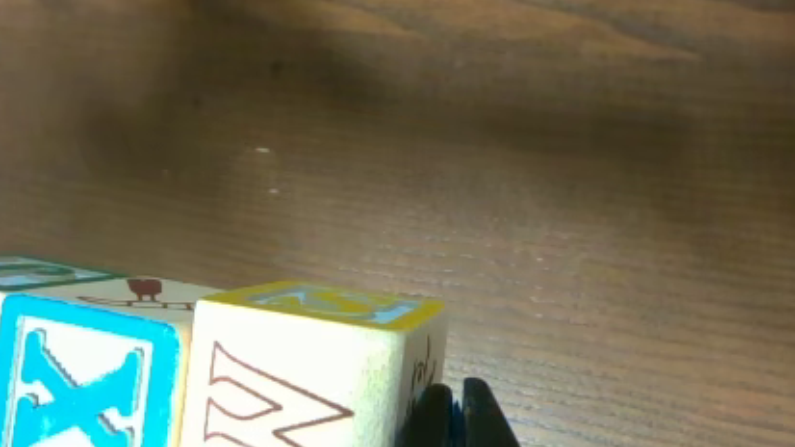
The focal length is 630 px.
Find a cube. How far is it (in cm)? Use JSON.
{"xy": [318, 355], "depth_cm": 8.1}
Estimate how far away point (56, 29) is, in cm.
27.9
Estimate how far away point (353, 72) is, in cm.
24.6
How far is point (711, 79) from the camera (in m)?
0.22
